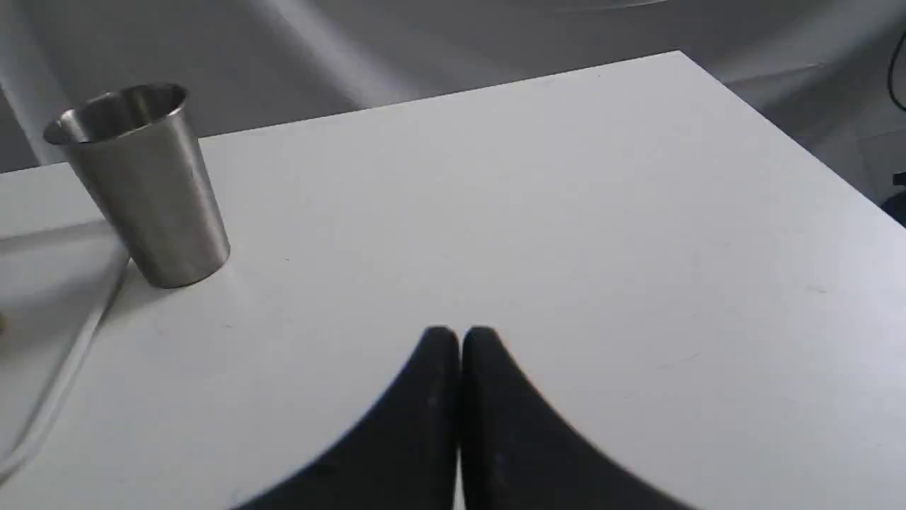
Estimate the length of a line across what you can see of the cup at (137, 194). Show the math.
Physical size ≈ 14.5 cm
Edges: (109, 93), (163, 287)
Size in pixels = √((163 − 109)² + (287 − 93)²) = 201 px
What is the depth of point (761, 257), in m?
0.407
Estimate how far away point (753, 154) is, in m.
0.516
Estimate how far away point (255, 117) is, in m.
1.211
